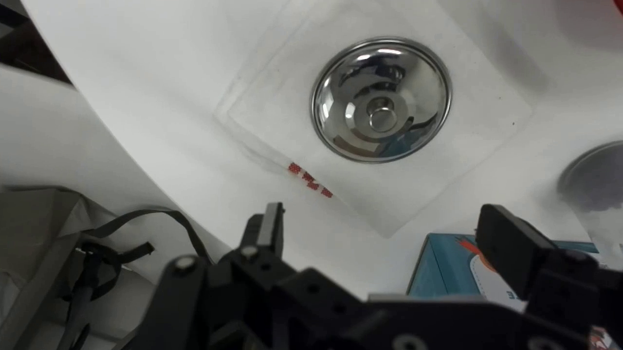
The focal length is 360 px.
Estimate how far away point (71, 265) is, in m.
0.648
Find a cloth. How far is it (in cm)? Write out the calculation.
Location: (388, 190)
Opposite edges: (287, 16), (444, 188)
Size in pixels = √((444 − 287)² + (188 − 16)²) = 233 px
Real size ≈ 17.2 cm
Depth = focal length × real size ÷ size in pixels = 360 × 17.2 ÷ 233 = 26.6 cm
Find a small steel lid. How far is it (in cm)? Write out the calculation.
Location: (381, 89)
Opposite edges: (311, 100), (450, 100)
Size in pixels = 450 − 311 = 139 px
Real size ≈ 9.2 cm
Depth = focal length × real size ÷ size in pixels = 360 × 9.2 ÷ 139 = 23.8 cm
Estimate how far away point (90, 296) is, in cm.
66.5
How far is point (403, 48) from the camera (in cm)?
21.9
